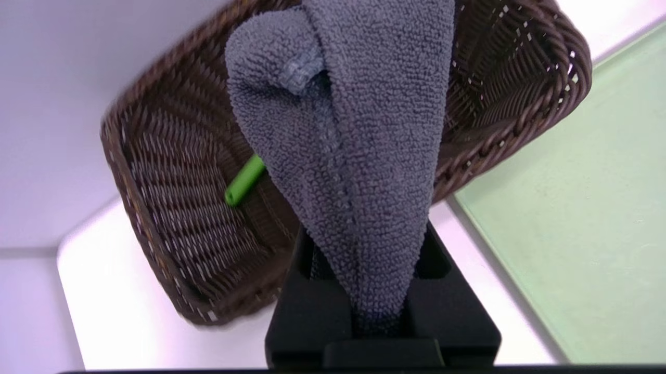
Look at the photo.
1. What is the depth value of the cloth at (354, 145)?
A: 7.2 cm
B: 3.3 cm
A
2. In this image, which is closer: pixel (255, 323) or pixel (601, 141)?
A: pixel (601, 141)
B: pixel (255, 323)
A
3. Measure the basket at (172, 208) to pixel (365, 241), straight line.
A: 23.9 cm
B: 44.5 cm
A
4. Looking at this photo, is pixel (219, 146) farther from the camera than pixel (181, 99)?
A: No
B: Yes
B
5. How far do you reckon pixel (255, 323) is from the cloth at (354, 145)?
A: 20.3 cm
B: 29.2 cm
B
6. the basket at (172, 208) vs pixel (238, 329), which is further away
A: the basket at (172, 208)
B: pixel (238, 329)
B
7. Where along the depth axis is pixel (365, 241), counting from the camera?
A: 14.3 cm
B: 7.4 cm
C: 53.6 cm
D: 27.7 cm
B
